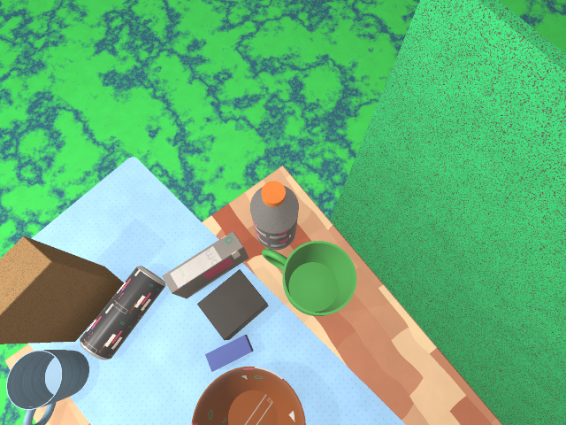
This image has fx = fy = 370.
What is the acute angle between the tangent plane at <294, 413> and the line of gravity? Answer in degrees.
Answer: roughly 26°
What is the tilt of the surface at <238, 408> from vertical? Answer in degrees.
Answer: roughly 90°
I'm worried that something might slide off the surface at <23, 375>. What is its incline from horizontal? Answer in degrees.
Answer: roughly 88°
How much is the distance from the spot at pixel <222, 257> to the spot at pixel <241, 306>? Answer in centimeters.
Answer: roughly 7.7 centimeters
